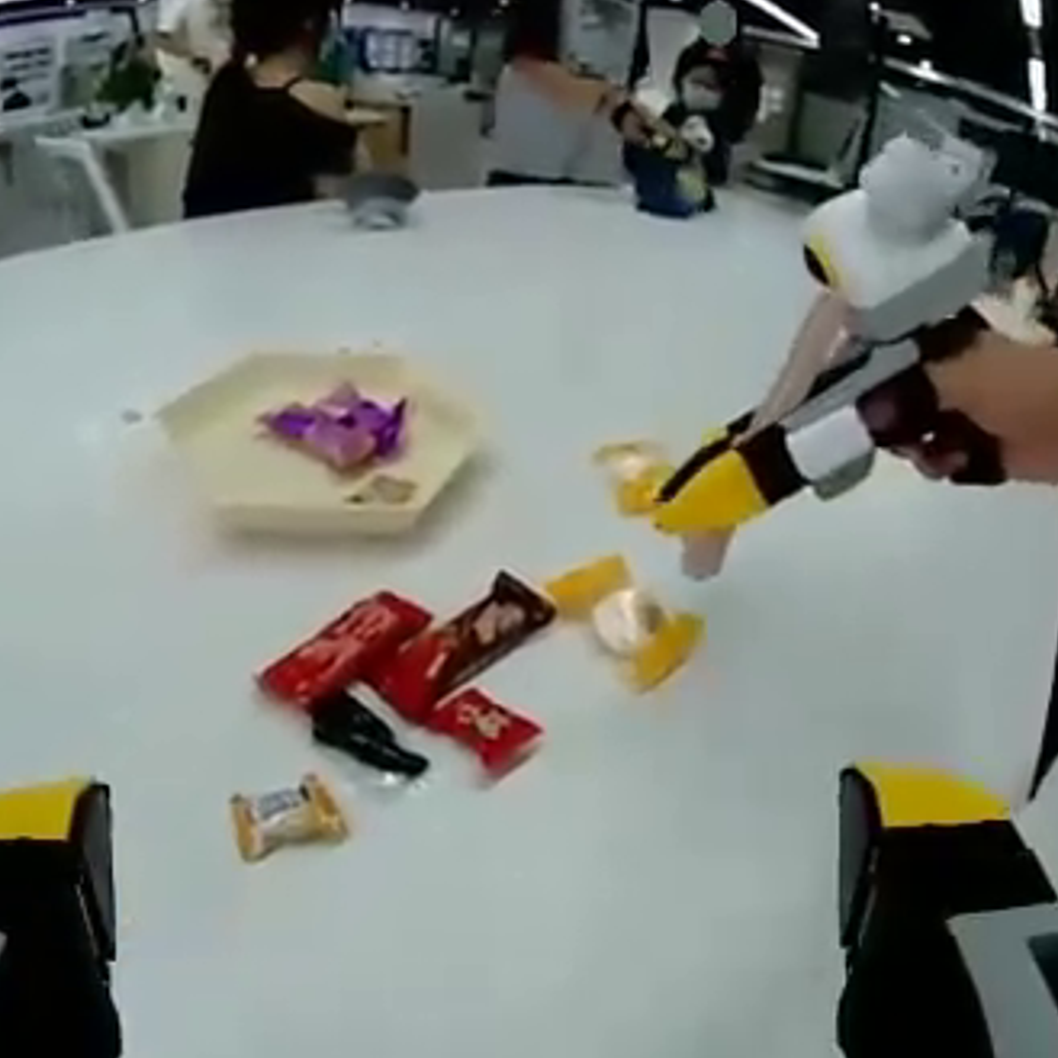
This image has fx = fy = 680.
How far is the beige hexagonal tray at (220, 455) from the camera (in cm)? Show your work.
Actual span ≈ 20.2 cm
Edge pixels: (172, 443), (477, 443)
Apparent span = 477 - 172 = 305 px
Distance from the camera = focal length × actual span / apparent span = 680 × 20.2 / 305 = 45.0 cm
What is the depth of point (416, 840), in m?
0.231
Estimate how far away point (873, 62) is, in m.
1.466
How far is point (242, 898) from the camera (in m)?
0.201
